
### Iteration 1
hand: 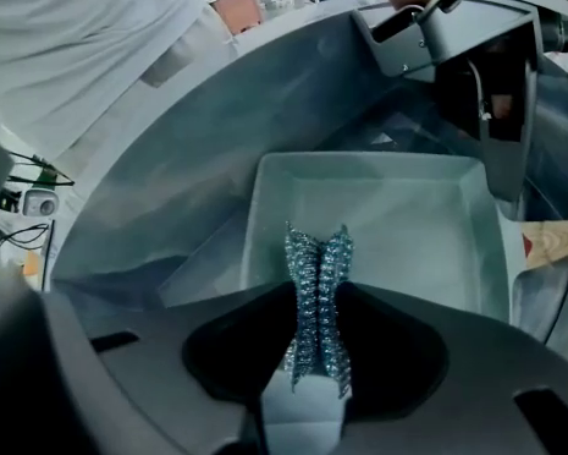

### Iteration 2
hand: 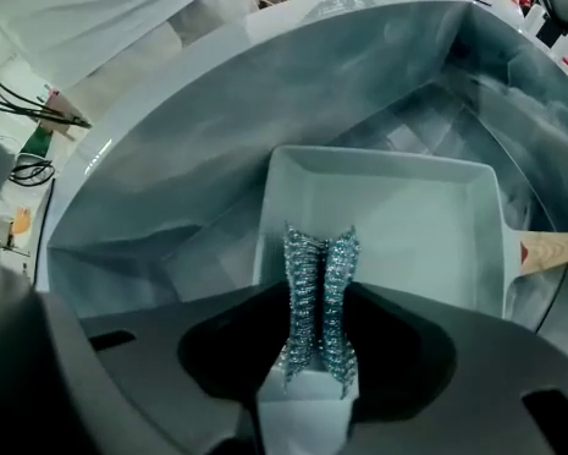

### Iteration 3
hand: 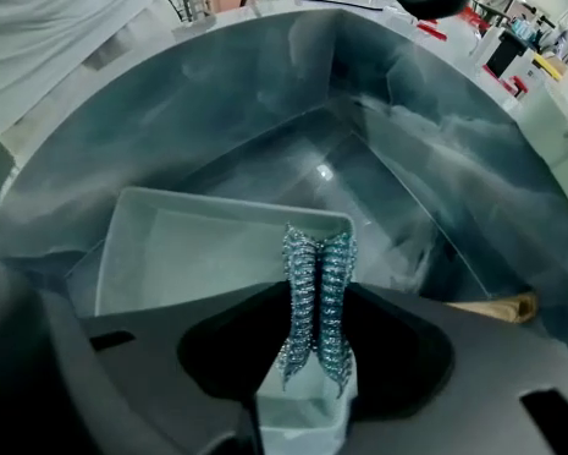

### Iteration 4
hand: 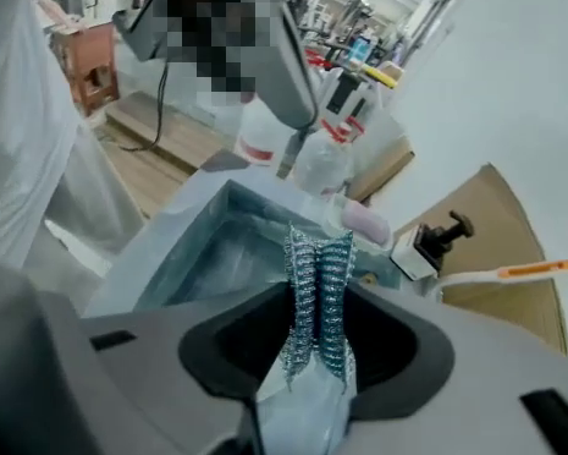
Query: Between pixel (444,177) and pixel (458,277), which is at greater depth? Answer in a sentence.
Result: Between pixel (444,177) and pixel (458,277), the object deeper in the scene is pixel (444,177).
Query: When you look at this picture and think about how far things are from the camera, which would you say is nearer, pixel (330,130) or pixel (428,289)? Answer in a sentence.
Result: In this photo, of pixel (330,130) and pixel (428,289), the one closer to the camera is pixel (428,289).
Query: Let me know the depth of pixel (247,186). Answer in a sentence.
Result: Measured from the camera, pixel (247,186) is 0.294 m away.
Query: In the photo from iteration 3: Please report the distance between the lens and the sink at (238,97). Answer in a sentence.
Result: The camera sees the sink at (238,97) at a depth of 0.138 m.
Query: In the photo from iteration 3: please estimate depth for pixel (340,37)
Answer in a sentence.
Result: The distance from the camera to pixel (340,37) is 0.113 m.
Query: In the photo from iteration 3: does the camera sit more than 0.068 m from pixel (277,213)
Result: Yes.
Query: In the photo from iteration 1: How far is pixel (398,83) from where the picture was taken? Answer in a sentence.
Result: Looking through the camera, pixel (398,83) is about 0.169 m away.
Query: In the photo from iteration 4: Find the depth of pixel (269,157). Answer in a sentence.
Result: The depth of pixel (269,157) is 0.865 m.
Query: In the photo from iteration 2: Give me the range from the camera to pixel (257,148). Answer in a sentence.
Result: The depth of pixel (257,148) is 0.126 m.
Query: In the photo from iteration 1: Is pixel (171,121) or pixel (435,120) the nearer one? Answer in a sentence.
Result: Comparing how far pixel (171,121) and pixel (435,120) are from the camera, the nearer is pixel (171,121).
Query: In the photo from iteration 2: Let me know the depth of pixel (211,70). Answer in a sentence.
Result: Pixel (211,70) appears at a camera distance of 0.062 m.
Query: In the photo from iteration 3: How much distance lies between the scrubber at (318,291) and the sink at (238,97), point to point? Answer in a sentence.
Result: The direct distance between the scrubber at (318,291) and the sink at (238,97) works out to 0.166 m.
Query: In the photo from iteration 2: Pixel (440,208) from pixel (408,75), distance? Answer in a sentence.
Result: Going straight from pixel (440,208) to pixel (408,75) covers 0.146 m.
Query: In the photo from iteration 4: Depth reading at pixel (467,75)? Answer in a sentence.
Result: Looking through the camera, pixel (467,75) is about 0.358 m away.
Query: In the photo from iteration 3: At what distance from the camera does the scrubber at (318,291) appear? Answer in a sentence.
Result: The scrubber at (318,291) has a depth from the camera of 0.108 m.
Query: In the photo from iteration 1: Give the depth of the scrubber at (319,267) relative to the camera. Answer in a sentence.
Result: The scrubber at (319,267) appears at a camera distance of 0.110 m.
